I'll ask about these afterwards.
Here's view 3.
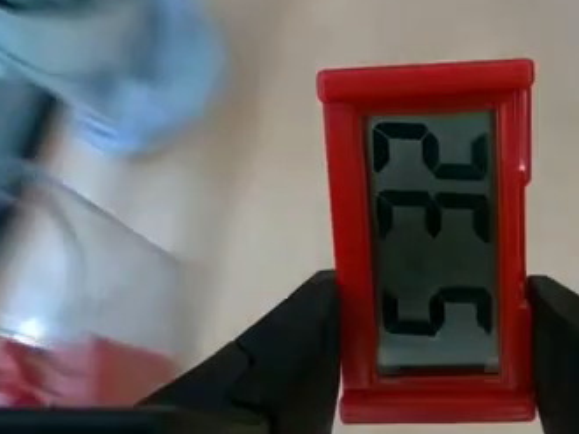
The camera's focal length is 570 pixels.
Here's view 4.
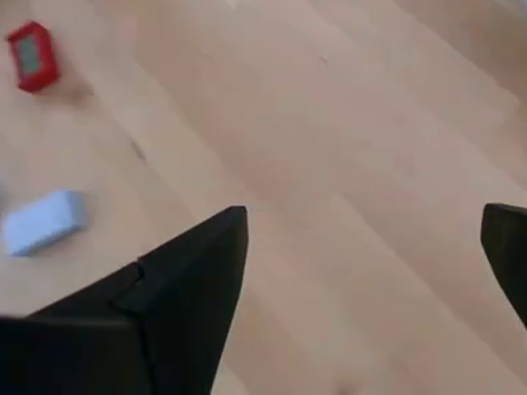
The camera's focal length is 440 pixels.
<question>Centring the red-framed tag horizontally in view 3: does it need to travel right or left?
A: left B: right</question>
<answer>A</answer>
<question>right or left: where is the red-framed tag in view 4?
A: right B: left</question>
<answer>B</answer>
